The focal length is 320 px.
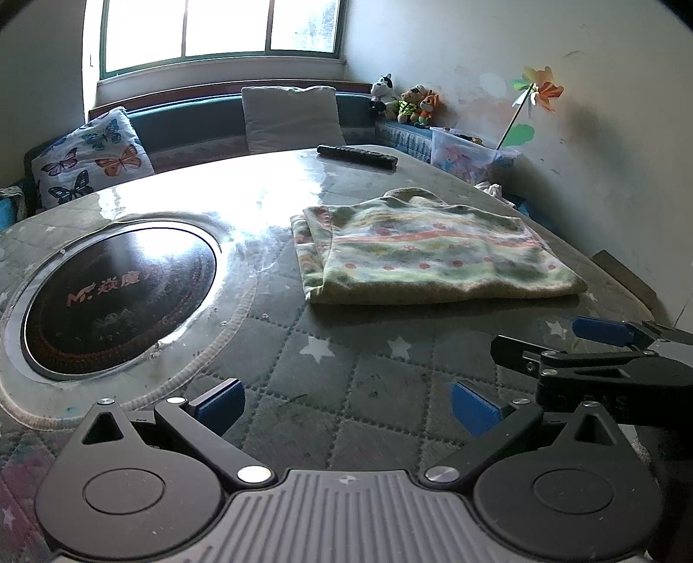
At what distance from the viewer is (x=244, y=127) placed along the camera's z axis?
63.26 inches

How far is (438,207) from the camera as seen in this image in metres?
0.394

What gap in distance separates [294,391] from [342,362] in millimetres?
40

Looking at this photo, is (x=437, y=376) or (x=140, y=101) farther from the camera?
(x=140, y=101)

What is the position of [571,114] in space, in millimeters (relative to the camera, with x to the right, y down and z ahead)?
(1040, -891, 1039)

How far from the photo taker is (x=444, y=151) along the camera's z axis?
149.3 centimetres

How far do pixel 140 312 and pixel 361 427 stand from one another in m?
0.206

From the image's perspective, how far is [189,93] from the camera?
5.218 feet

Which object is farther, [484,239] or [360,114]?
[360,114]

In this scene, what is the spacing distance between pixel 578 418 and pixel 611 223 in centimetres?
155.5

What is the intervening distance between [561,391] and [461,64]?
80.83 inches

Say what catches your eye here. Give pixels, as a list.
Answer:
- round glass cooktop (117, 295)

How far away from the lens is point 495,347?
0.183 m

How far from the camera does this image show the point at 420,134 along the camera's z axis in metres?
1.675

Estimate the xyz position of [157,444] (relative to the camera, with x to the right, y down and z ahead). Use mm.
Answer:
(-59, 43, 79)

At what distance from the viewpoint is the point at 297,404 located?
0.622ft

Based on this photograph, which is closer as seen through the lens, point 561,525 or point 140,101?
point 561,525

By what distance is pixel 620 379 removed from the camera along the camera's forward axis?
10.1cm
